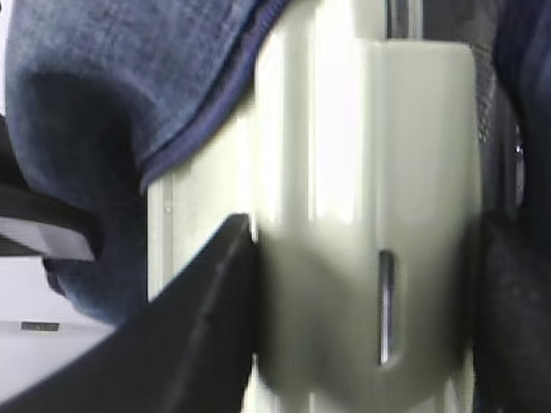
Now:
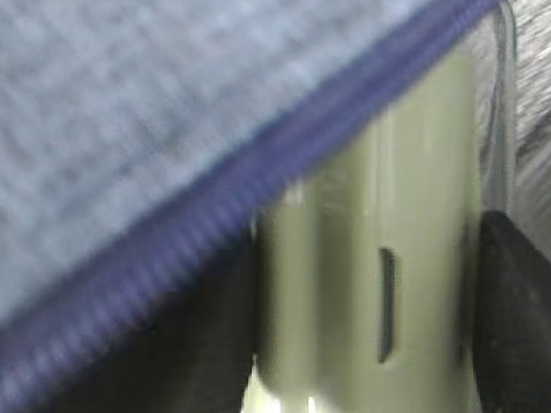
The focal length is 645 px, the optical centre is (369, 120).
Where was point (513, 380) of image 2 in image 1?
on the gripper
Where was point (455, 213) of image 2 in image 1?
moved
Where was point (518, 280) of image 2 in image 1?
on the gripper
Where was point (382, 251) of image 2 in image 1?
moved
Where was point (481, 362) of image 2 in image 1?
on the gripper
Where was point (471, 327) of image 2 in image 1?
on the gripper
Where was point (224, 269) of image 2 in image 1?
on the gripper
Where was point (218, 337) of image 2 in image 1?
on the gripper
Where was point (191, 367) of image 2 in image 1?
on the gripper
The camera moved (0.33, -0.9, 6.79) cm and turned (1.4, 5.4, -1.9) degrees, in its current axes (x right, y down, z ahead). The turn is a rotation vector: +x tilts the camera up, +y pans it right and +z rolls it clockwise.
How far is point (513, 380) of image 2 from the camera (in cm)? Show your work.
Match in image 1: it moves with the camera, so can't triangulate
Depth by eye ≈ 8.7 cm
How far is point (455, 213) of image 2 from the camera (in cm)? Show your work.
Match in image 1: it moved, so can't triangulate
Depth by eye ≈ 10.1 cm
